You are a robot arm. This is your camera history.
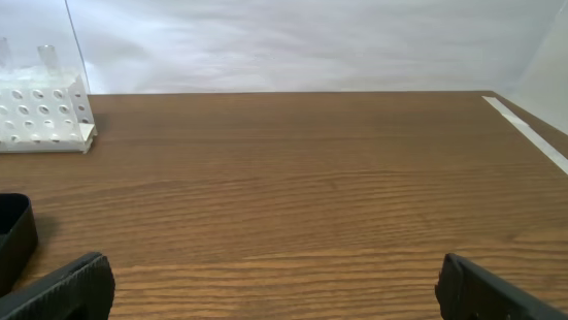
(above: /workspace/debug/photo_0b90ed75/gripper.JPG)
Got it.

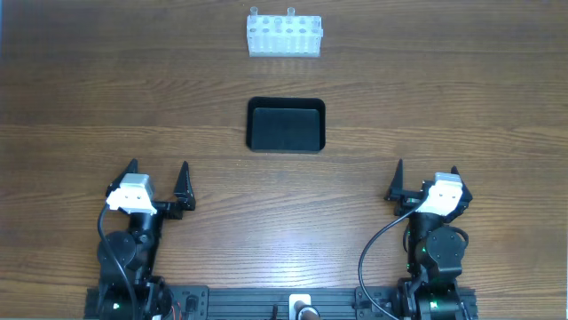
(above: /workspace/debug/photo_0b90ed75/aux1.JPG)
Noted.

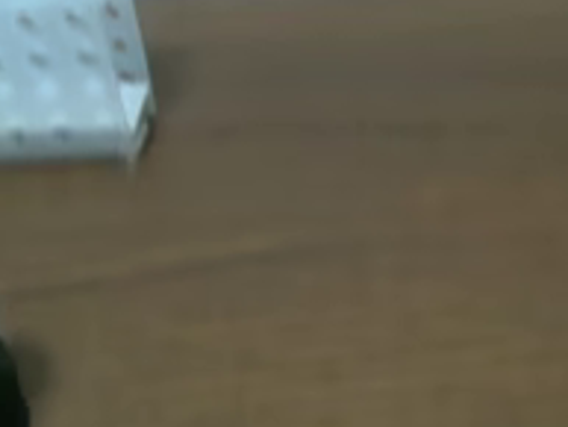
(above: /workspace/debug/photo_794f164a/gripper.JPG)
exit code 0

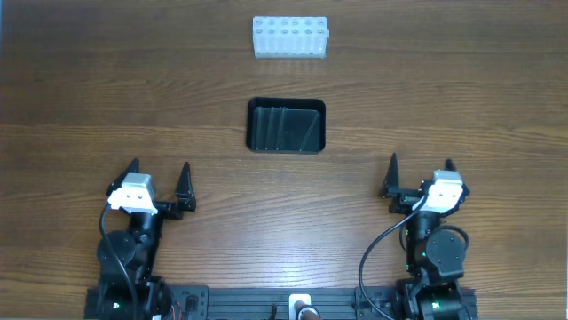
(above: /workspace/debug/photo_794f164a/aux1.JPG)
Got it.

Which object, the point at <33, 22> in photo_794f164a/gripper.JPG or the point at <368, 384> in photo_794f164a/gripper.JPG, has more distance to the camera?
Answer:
The point at <33, 22> in photo_794f164a/gripper.JPG.
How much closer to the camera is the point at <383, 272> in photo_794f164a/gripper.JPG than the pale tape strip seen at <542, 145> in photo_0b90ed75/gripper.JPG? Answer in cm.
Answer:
11 centimetres.
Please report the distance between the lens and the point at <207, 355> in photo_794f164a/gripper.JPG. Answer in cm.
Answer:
40 centimetres.
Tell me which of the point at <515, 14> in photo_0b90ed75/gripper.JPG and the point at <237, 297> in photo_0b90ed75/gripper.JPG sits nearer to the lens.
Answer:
The point at <237, 297> in photo_0b90ed75/gripper.JPG.
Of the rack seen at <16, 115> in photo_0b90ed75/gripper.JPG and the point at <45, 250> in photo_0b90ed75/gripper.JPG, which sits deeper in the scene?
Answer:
The rack seen at <16, 115> in photo_0b90ed75/gripper.JPG.
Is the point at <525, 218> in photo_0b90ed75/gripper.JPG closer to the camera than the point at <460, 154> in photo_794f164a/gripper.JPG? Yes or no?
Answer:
Yes.
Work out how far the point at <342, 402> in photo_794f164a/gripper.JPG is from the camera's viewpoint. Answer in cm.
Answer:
37 centimetres.
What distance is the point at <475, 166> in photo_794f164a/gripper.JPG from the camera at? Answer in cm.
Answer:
46 centimetres.
